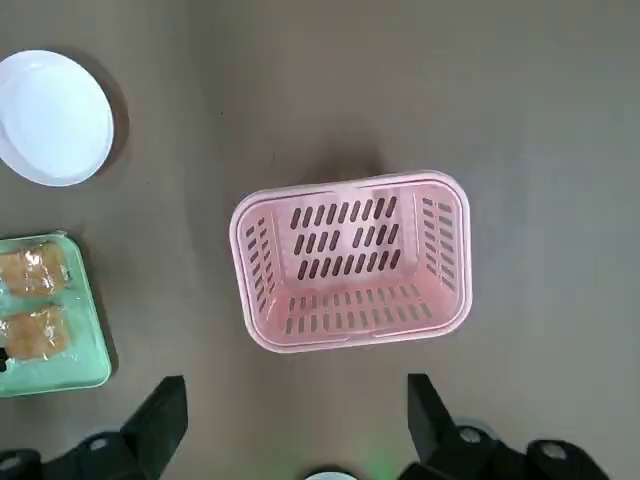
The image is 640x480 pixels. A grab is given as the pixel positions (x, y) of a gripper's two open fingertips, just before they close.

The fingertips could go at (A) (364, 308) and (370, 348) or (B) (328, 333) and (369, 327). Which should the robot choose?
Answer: A

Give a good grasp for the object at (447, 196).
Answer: [[346, 161], [355, 206]]

